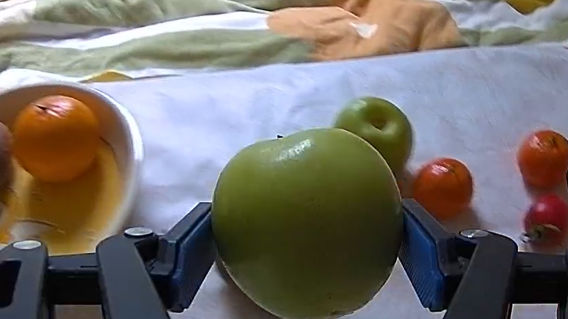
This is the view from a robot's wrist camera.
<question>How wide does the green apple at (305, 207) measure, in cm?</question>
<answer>4.9</answer>
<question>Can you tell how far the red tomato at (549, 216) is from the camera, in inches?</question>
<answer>10.7</answer>
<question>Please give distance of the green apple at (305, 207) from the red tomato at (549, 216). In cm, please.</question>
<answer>21.4</answer>
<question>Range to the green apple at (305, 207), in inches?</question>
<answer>4.7</answer>
